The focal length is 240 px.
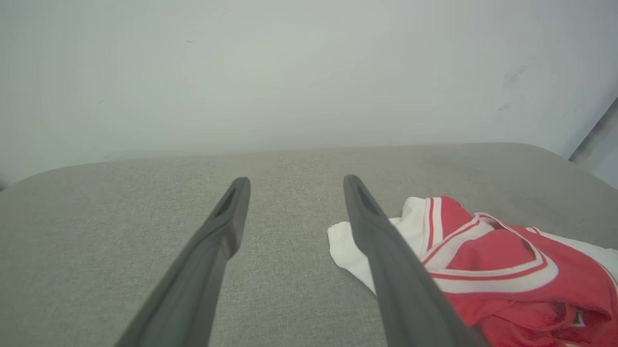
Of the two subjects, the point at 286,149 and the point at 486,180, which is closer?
the point at 486,180

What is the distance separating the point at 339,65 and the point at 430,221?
406 mm

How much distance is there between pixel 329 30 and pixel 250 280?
1.590ft

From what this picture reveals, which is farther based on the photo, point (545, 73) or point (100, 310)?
point (545, 73)

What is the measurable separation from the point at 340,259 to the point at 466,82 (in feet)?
2.05

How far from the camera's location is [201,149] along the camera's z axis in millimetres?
588

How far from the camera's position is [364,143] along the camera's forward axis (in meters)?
0.67

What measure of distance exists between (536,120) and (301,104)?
0.79 meters

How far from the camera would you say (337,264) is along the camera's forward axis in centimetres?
24.8

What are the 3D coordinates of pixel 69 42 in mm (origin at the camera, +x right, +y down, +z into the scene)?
(-446, -233, 415)

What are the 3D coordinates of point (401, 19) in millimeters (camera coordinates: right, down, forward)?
(205, -318, 500)

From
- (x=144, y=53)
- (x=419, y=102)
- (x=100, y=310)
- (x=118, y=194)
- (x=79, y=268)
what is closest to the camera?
(x=100, y=310)

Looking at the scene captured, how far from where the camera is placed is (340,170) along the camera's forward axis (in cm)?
39.4

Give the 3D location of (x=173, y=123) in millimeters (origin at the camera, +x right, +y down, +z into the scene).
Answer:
(-307, -99, 538)

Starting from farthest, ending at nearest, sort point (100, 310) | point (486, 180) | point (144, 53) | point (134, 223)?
point (144, 53), point (486, 180), point (134, 223), point (100, 310)

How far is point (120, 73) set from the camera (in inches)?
18.17

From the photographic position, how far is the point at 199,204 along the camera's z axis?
1.022 feet

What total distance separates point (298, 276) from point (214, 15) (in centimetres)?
47.5

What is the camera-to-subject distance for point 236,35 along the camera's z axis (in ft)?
1.52

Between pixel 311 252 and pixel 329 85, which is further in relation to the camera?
pixel 329 85

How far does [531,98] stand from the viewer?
2.253ft

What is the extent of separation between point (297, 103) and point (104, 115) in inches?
16.82

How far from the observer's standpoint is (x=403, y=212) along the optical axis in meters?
0.29
